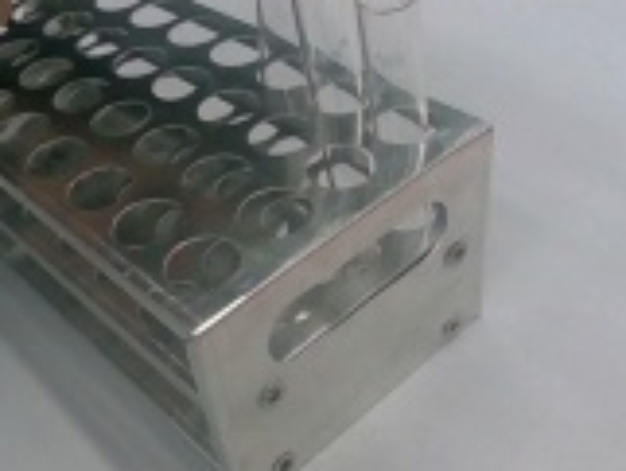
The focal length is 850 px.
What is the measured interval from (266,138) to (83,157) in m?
0.053

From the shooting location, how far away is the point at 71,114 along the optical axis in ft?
0.842

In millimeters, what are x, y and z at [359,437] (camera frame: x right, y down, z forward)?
(13, 59, 246)

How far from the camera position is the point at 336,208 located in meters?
0.210

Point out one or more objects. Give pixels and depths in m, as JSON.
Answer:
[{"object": "rack", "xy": [169, 239], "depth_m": 0.208}]

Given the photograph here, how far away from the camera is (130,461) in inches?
9.69

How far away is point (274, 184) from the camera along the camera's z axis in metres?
0.219

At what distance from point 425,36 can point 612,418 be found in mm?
226

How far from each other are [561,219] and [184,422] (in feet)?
0.509

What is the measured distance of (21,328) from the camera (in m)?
0.293

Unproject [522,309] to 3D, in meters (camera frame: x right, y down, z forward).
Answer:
(0.066, 0.024, 0.279)

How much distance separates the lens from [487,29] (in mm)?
414

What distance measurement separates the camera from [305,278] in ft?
0.663

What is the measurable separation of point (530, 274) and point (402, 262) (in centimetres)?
7.2

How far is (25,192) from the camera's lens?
0.232m

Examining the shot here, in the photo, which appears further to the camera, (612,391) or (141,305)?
(612,391)

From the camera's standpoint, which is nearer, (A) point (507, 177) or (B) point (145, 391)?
(B) point (145, 391)

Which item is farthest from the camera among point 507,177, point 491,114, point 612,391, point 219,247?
point 491,114
